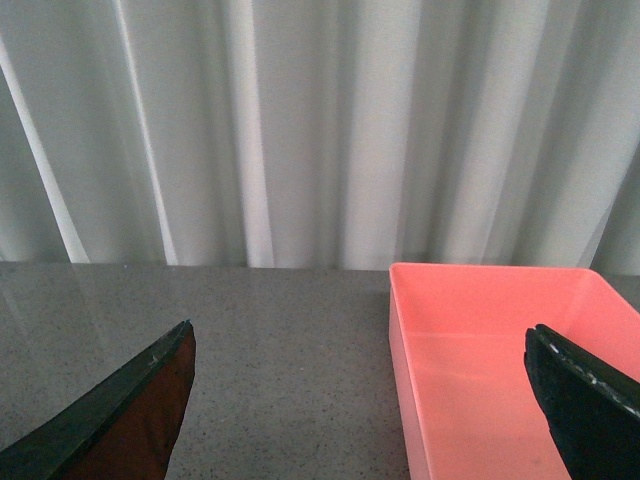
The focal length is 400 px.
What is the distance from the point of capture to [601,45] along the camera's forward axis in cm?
50.0

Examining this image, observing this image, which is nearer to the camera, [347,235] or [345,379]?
[345,379]

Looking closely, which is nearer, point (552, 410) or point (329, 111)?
point (552, 410)

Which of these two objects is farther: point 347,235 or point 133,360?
point 347,235

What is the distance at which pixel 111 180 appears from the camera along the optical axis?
0.623 m

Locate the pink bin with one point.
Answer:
(495, 360)

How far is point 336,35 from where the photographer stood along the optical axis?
1.666ft

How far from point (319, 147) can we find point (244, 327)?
0.277 m

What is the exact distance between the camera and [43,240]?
0.679 metres

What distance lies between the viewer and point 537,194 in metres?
0.619

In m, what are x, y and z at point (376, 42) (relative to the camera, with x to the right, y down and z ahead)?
(0.070, -0.251, 0.491)

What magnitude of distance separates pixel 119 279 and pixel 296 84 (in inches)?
15.99

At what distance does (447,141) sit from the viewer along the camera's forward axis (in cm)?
58.2

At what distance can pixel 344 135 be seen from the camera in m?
0.572

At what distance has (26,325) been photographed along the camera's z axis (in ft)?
1.750

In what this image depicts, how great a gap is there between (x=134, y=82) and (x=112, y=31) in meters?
0.080

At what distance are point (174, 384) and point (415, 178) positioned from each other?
0.561 m

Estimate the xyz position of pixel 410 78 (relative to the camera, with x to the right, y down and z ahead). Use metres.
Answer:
(0.116, -0.214, 0.509)
